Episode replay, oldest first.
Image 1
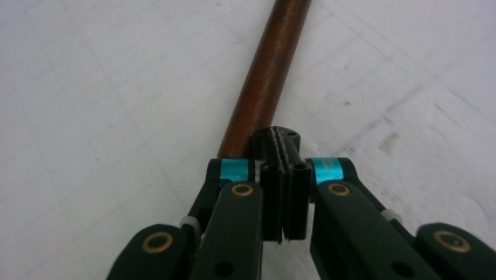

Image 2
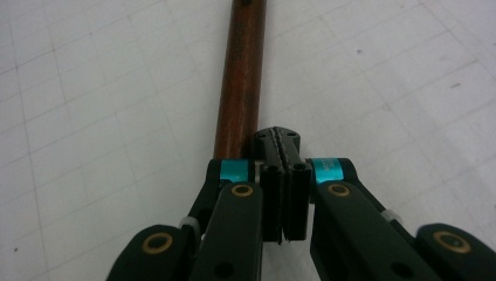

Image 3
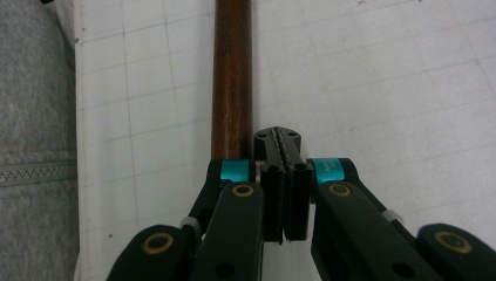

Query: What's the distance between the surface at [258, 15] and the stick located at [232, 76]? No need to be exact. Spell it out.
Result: four centimetres
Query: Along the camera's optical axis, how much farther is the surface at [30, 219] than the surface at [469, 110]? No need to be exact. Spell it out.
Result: four centimetres
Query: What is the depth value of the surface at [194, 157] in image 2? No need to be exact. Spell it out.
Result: twelve centimetres
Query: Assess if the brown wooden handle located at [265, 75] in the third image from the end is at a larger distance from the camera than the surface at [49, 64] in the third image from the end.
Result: no
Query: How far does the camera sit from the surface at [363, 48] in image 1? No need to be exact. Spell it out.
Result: twelve centimetres
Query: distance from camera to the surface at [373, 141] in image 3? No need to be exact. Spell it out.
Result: eleven centimetres
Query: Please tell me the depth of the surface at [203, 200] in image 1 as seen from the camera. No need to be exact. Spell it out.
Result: seven centimetres
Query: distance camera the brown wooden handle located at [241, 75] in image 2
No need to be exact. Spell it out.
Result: ten centimetres
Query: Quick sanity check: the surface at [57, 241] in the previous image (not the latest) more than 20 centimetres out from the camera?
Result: no
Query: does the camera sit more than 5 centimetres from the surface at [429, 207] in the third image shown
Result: yes
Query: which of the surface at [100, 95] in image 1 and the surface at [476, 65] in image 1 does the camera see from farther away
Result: the surface at [100, 95] in image 1
